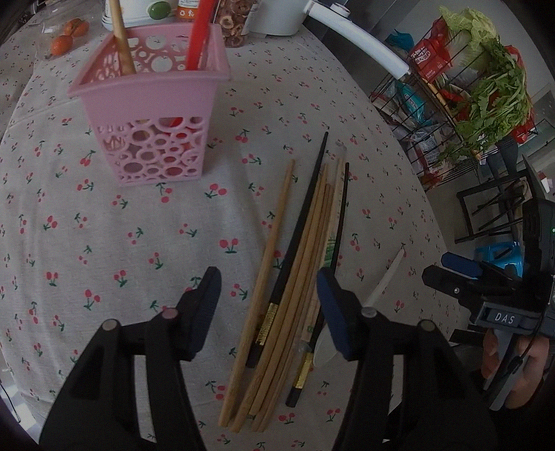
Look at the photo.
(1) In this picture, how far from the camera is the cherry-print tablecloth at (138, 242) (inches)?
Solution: 5.2
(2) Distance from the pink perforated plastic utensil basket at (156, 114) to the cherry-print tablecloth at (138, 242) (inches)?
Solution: 3.5
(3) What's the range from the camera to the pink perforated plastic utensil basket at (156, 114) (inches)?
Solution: 3.4
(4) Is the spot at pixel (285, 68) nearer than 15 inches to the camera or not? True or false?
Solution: True
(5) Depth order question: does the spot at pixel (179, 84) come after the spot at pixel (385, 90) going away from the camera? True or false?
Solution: False
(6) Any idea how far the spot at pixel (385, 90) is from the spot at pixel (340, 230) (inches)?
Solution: 19.8
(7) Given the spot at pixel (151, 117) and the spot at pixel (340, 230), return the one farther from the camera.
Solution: spot at pixel (340, 230)
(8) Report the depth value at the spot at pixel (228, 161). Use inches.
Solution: 7.0
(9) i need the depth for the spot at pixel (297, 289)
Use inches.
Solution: 6.1
